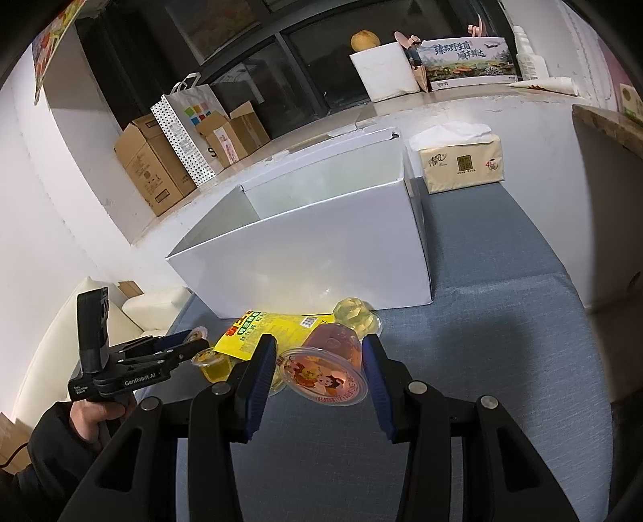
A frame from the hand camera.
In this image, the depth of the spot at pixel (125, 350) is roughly 22.6 centimeters.
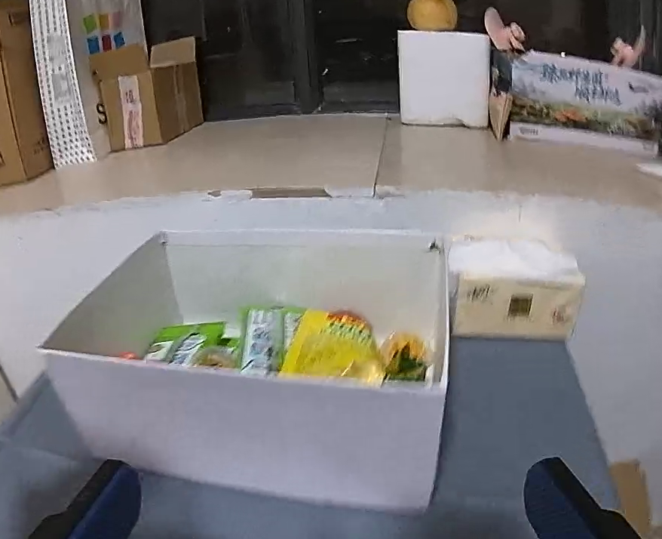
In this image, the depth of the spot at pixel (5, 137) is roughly 72.2 centimeters.
